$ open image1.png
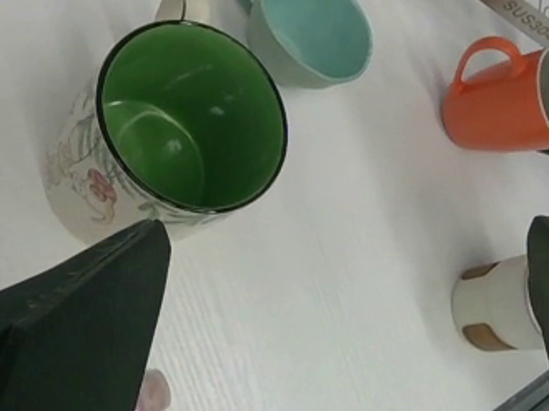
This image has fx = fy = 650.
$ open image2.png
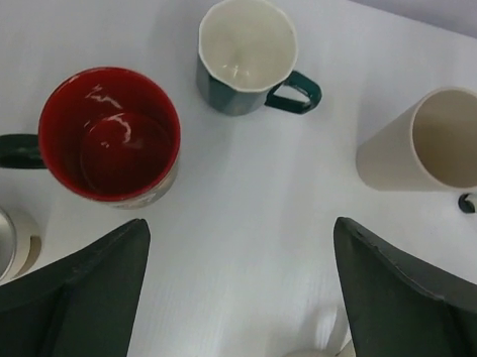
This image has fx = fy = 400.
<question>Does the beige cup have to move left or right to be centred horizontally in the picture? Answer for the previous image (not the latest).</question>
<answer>Left</answer>
